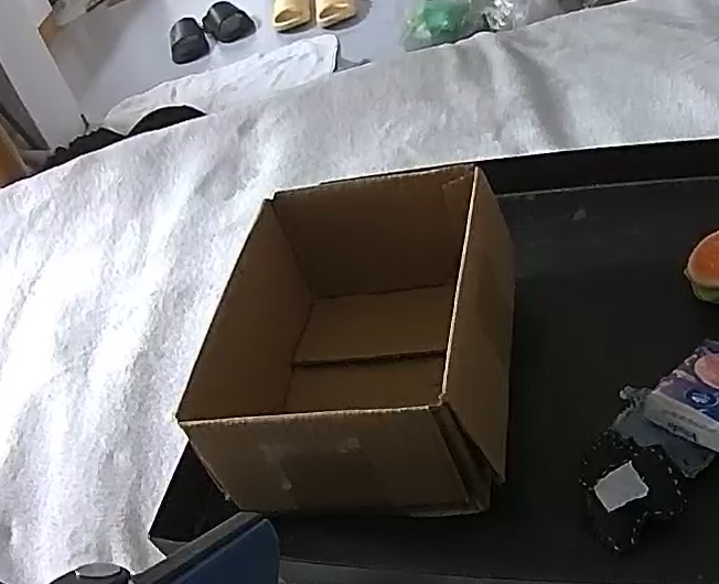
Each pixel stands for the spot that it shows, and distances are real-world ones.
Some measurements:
1. Judging from the image, how far is the point at <269, 478> from the point at <267, 369>?
Around 3.8 in.
2. Does the gap between the lens and the point at <623, 393> exceed 9 in? Reply YES or NO.
YES.
3. Tell me the distance from the viewpoint to the point at <269, 478>.
It's roughly 16.1 in from the lens.
